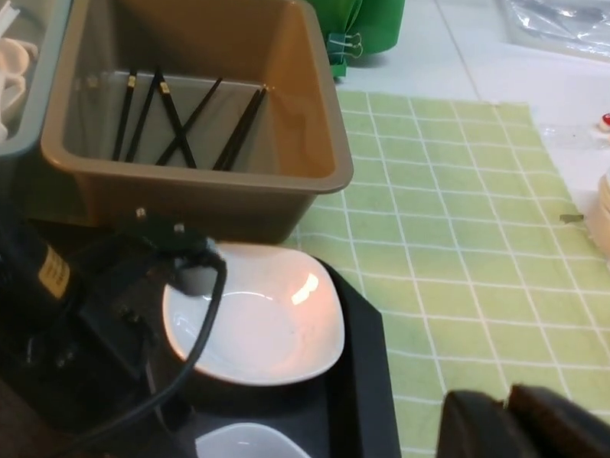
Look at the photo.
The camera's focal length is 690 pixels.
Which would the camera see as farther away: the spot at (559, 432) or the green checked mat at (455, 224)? The green checked mat at (455, 224).
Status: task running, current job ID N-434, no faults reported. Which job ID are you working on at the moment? The current job ID is N-434.
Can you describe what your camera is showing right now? I can see a brown bin with dark chopstick-like sticks in it, white dishes on a black surface, a light green cloth on a white table, and parts of a dark gripper in the foreground.
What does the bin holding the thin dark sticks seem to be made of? It seems to be made of plastic.
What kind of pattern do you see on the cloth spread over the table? It has a grid of white lines forming checks on a light green background.
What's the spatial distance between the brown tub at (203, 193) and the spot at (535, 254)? About 13 inches.
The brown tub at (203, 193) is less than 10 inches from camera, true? No.
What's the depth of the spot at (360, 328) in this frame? About 19 inches.
